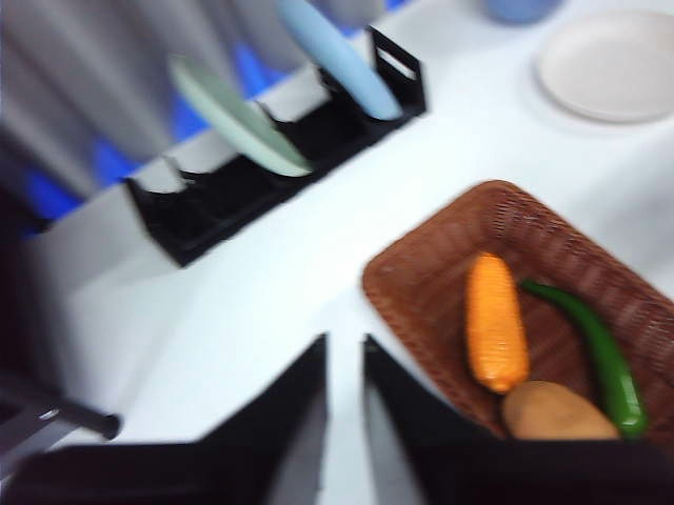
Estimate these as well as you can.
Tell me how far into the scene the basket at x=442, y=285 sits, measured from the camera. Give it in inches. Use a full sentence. In camera coordinates, the basket at x=442, y=285 has a depth of 20.0 in.
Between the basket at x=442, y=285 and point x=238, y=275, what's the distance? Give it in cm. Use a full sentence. distance from the basket at x=442, y=285 to point x=238, y=275 is roughly 25.1 cm
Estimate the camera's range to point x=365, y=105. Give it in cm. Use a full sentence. From the lens, point x=365, y=105 is about 59.4 cm away.
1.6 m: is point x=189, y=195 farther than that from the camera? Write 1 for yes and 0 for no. 0
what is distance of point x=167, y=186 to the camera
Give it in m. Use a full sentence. Point x=167, y=186 appears at a camera distance of 0.718 m.
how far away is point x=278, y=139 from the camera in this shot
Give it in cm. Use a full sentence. Relative to the camera, point x=278, y=139 sits at a depth of 62.6 cm.
